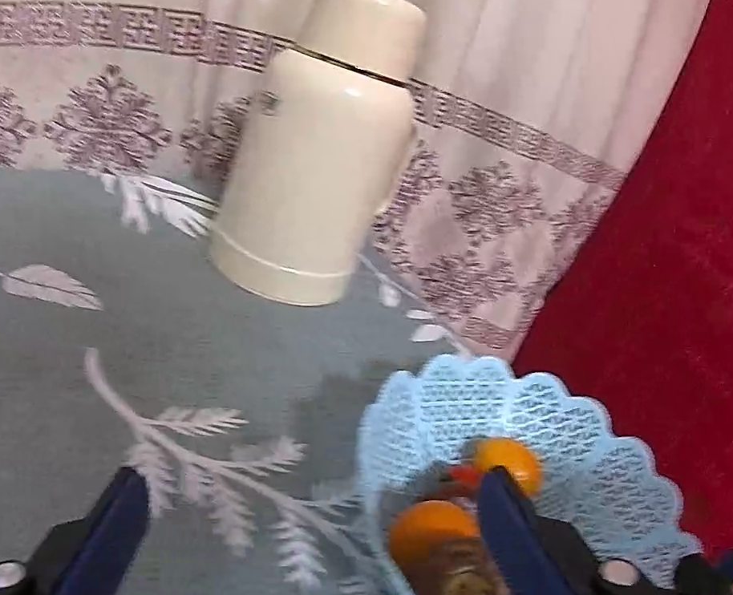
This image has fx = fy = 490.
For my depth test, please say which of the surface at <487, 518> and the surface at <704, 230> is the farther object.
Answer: The surface at <704, 230> is farther.
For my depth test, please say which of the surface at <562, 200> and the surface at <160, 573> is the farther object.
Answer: The surface at <562, 200> is farther.
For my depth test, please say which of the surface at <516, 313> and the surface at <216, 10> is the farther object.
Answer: The surface at <516, 313> is farther.
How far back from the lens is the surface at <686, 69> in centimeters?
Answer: That's 91.2 cm.
